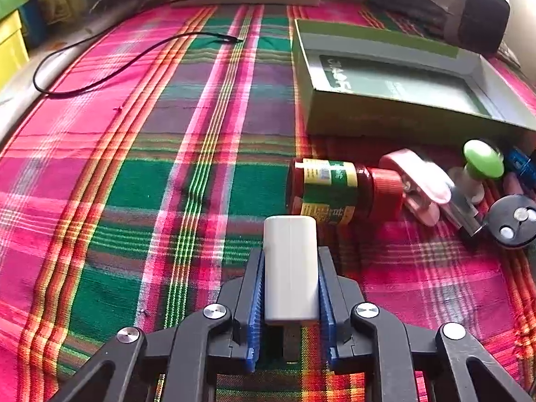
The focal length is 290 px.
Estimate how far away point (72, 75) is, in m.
0.240
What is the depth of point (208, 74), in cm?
24.0
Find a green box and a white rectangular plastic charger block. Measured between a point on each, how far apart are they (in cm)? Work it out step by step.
Green box: pixel (365, 81), depth ≈ 24.9 cm
White rectangular plastic charger block: pixel (291, 247), depth ≈ 10.3 cm
Gap across the image ≈ 13.9 cm
Depth gap = 24.9 - 10.3 = 14.6 cm
Total distance = sqrt(gap across the image^2 + depth gap^2) = sqrt(13.9^2 + 14.6^2) = 20.2 cm
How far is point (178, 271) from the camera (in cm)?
12.5
